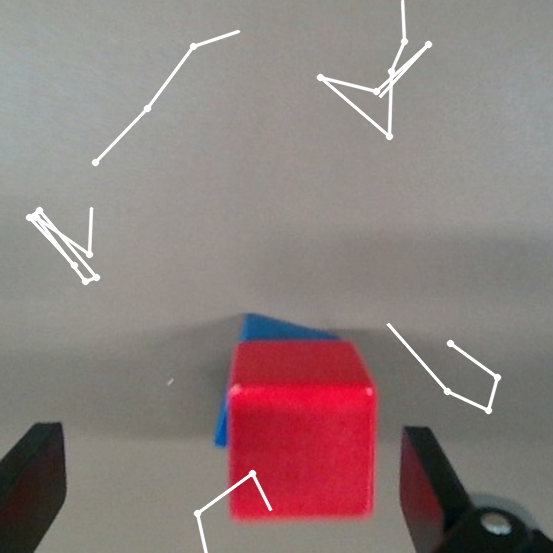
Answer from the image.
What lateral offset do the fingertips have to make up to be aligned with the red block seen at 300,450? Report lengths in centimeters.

Right 1.9 cm.

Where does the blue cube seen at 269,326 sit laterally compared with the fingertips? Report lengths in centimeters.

Right 0.8 cm.

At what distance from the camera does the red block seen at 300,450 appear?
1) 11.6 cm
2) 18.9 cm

2)

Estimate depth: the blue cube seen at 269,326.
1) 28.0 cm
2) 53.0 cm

1)

